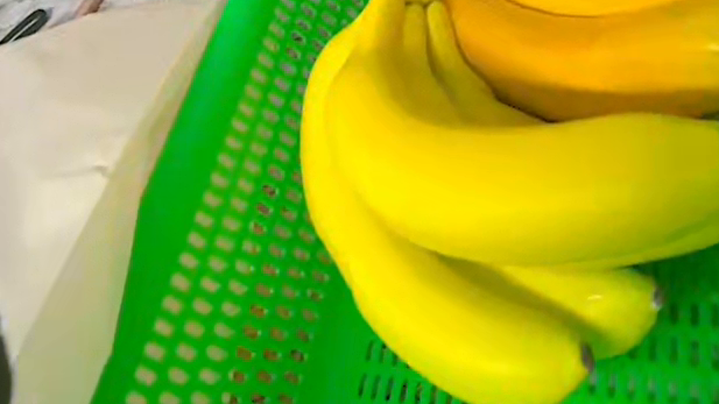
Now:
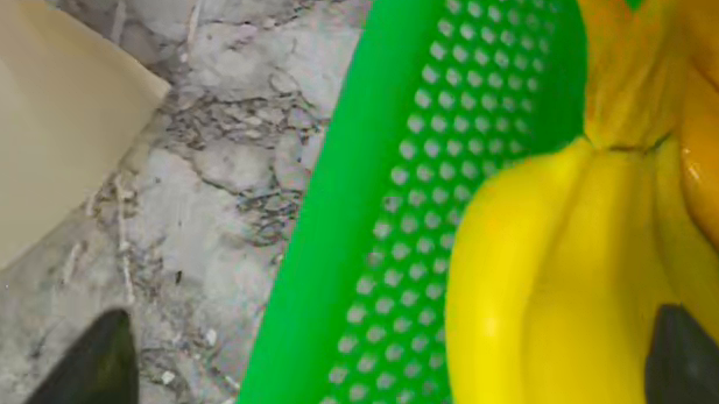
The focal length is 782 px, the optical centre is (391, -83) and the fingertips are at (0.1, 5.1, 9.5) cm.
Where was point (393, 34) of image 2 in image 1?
out of view
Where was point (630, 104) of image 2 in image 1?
out of view
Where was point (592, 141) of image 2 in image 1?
out of view
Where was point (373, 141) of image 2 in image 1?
[243, 39]
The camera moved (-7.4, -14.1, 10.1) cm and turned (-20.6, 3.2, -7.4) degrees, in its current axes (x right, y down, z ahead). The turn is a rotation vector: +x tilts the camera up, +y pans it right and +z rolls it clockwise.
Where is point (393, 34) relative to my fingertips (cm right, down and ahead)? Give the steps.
Match in image 1: out of view, so can't triangulate
Depth ≈ 22.4 cm
Right of the camera ≈ 0.0 cm
Down from the camera ≈ 3.1 cm
From the fingertips = (right, down, depth) - fingertips = (0.0, 3.1, 22.4) - (0.1, 5.1, 9.5) = (-0.1, -2.0, 12.9) cm
Would closing now pinch that exact spot? no
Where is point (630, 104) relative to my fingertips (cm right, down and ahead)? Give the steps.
Match in image 1: out of view, so can't triangulate
Depth ≈ 20.5 cm
Right of the camera ≈ 6.3 cm
Down from the camera ≈ 4.6 cm
From the fingertips = (right, down, depth) - fingertips = (6.3, 4.6, 20.5) - (0.1, 5.1, 9.5) = (6.2, -0.5, 11.0) cm
Would closing now pinch that exact spot? no
